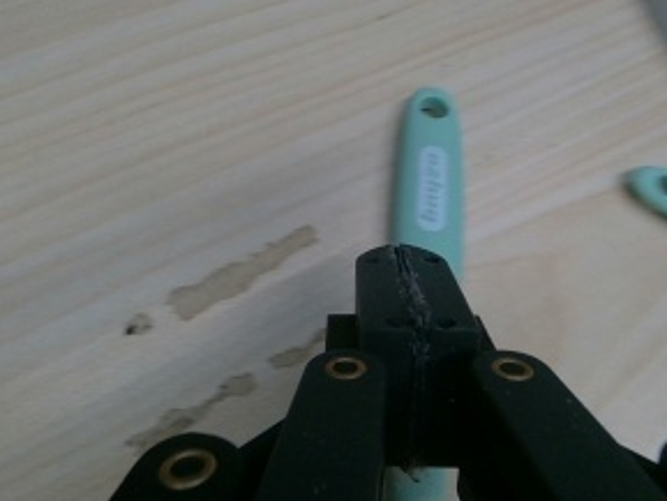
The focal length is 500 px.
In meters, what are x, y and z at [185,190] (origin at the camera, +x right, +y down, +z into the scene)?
(-0.038, -0.016, 0.133)

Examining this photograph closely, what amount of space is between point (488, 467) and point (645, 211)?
0.10m

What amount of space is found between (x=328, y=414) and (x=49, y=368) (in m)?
0.08

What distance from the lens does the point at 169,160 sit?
0.446 feet

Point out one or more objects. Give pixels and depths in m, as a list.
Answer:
- mint-green utensil handle [428,181]: 0.131 m

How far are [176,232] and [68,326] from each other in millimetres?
33

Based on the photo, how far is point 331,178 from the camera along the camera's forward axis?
135 millimetres

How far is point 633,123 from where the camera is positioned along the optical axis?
0.481 feet

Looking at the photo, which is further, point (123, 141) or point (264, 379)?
point (123, 141)

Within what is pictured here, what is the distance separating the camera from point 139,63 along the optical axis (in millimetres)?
148

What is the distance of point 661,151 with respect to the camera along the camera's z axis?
143 mm

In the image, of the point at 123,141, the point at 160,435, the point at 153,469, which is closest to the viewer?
the point at 153,469

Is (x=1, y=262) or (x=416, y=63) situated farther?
(x=416, y=63)

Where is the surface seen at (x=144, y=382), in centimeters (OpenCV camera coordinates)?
(-4.2, 3.0, 11.4)

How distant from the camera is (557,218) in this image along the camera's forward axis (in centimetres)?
13.3

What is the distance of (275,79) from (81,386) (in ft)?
0.32

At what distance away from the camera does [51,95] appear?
143 mm

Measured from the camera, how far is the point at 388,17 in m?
0.16
